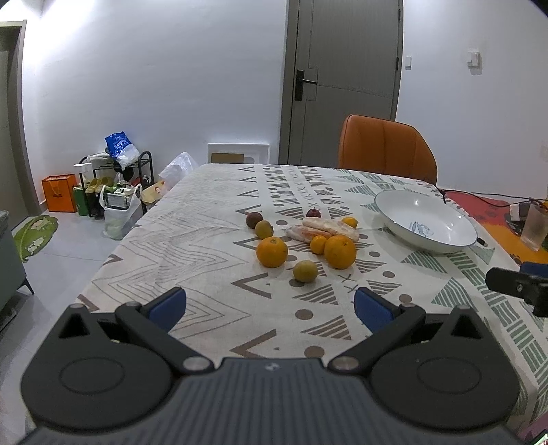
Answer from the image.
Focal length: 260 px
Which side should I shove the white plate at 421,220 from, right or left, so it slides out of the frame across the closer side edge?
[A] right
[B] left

[B] left

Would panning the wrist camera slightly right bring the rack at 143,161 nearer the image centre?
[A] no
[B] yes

[A] no

